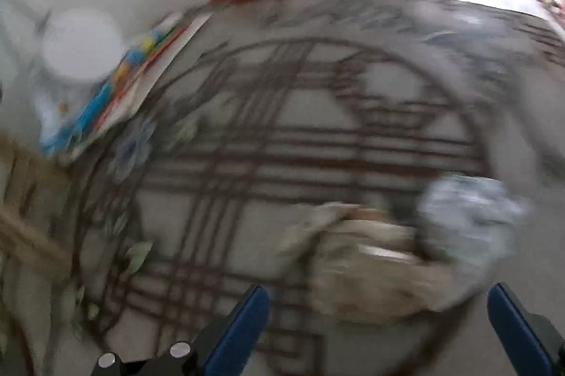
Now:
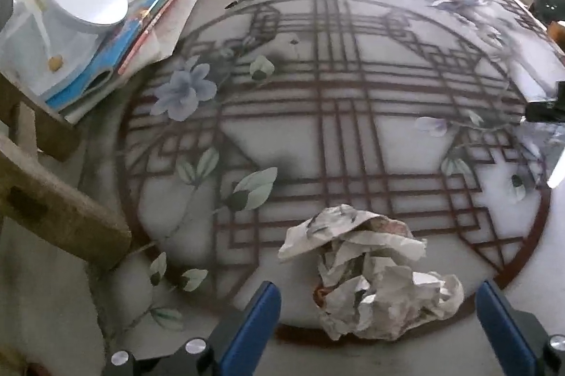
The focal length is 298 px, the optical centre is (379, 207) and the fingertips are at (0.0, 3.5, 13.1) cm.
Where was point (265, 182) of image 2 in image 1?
[142, 254]
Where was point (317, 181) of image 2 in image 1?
[171, 263]
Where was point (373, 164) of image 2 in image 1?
[217, 257]
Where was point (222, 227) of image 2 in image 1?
[111, 281]
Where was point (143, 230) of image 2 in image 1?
[79, 266]
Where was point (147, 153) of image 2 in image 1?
[95, 204]
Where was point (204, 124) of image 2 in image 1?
[129, 189]
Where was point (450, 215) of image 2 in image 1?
[270, 333]
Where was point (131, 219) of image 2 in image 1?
[75, 255]
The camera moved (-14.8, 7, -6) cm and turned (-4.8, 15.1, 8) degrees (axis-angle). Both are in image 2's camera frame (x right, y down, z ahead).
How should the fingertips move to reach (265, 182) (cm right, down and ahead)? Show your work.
Match in image 1: (142, 254)
Lens distortion: too large to triangulate
Estimated depth ≈ 18.9 cm
Right of the camera ≈ -7.6 cm
Down from the camera ≈ -1.7 cm
From the fingertips = (right, down, depth) - fingertips = (-7.6, -1.7, 18.9) - (0.0, 3.5, 13.1) = (-7.6, -5.2, 5.8) cm
Is that point where the fingertips would close? no
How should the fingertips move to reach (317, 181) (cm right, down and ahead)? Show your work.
Match in image 1: (171, 263)
Lens distortion: too large to triangulate
Estimated depth ≈ 19.8 cm
Right of the camera = (x - centre x) × depth / focal length = (317 - 379) × 19.8 / 298 = -4.1 cm
Down from the camera = (y - centre y) × depth / focal length = (181 - 207) × 19.8 / 298 = -1.7 cm
From the fingertips = (right, down, depth) - fingertips = (-4.1, -1.7, 19.8) - (0.0, 3.5, 13.1) = (-4.1, -5.2, 6.7) cm
Is that point where the fingertips would close? no
